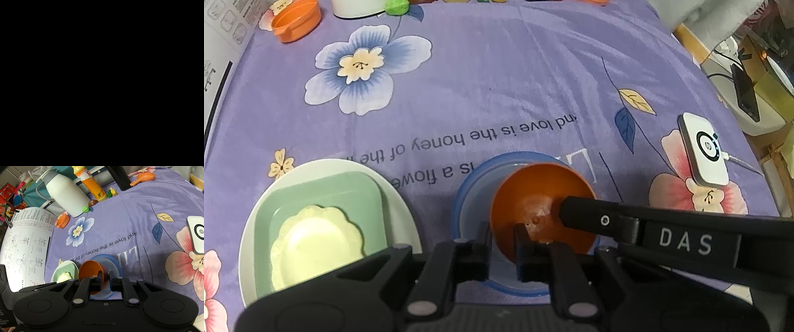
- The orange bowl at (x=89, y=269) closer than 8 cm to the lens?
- no
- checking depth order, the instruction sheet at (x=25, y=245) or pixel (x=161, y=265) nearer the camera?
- pixel (x=161, y=265)
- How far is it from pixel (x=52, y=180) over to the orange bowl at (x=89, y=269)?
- approximately 44.4 cm
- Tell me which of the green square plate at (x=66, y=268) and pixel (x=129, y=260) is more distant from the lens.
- the green square plate at (x=66, y=268)
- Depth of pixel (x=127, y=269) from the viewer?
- approximately 21.4 cm
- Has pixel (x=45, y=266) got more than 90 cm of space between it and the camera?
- no
